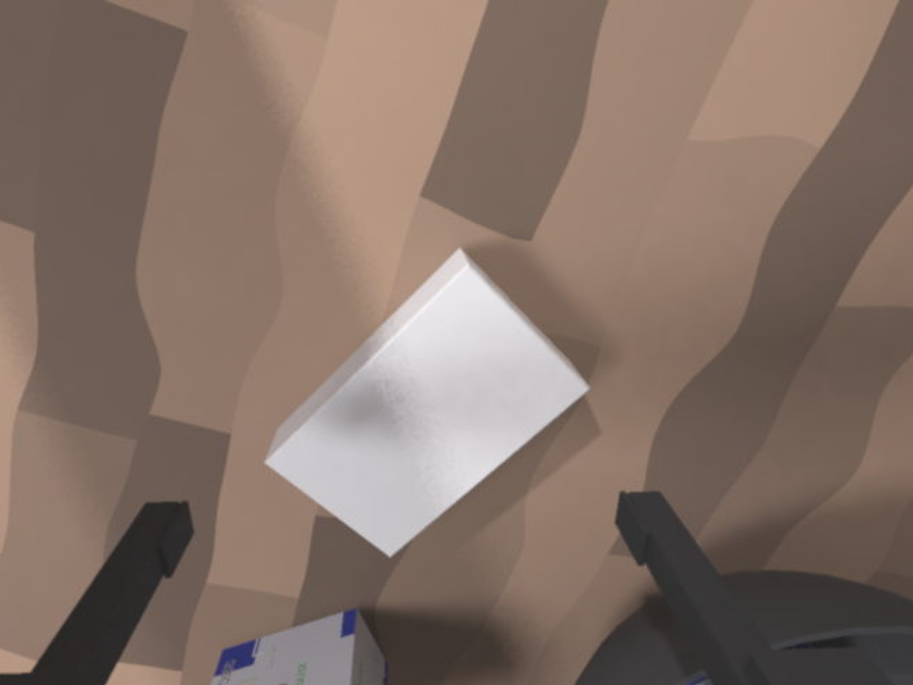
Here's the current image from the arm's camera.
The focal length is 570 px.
For the TCP to aim directly at the bowl at (783, 617), the required in-plane correction is twelve centimetres right and six centimetres down.
For the arm to point straight at the point at (864, 133), its up/down shift in the gripper's own frame is nine centimetres up.
Measured sideways from the fingers, the position of the point at (20, 177) is twelve centimetres left.
